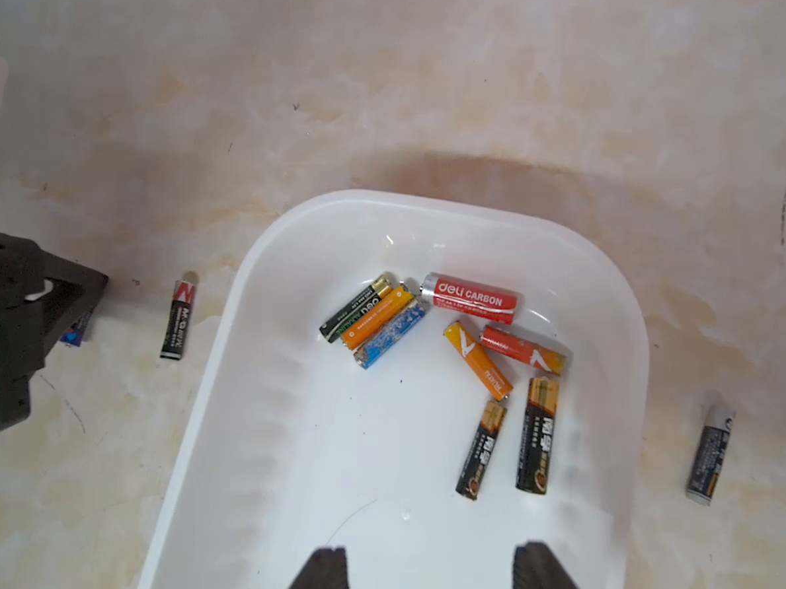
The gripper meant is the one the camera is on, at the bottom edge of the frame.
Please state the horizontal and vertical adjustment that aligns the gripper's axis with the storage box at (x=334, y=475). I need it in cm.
Go 4.7 cm left and 7.6 cm down.
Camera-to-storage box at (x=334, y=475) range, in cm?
Its depth is about 22.7 cm.
